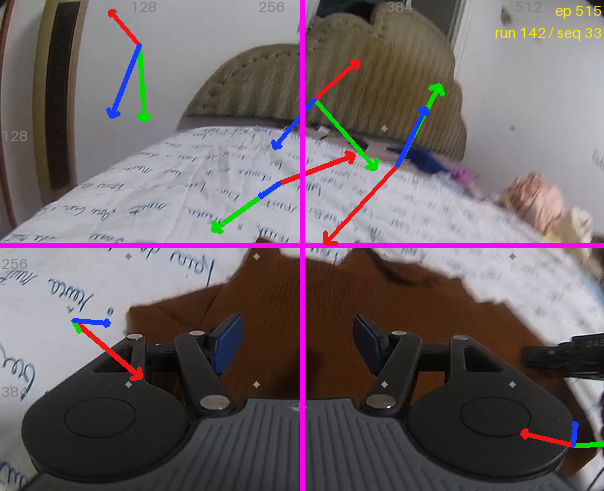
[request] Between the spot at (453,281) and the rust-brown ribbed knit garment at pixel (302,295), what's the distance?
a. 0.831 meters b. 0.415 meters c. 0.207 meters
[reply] c
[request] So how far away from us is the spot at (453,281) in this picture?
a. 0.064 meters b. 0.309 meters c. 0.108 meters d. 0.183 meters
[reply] b
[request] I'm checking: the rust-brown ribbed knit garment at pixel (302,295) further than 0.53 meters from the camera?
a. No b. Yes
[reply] a
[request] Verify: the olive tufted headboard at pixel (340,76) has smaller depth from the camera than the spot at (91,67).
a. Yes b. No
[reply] b
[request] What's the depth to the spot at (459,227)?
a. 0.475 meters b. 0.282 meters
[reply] a
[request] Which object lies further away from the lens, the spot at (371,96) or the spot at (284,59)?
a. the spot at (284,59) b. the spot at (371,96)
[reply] b
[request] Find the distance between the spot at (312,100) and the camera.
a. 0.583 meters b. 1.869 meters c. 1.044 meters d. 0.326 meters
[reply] c
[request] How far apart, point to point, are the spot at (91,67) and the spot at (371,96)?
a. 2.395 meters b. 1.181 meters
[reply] b
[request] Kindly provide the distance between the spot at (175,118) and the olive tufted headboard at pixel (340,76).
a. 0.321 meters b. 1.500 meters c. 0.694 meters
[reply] c
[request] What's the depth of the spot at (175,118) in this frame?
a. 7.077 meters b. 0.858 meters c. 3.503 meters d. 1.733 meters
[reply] b
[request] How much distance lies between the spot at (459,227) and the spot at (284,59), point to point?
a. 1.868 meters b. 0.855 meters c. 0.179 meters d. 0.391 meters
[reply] b
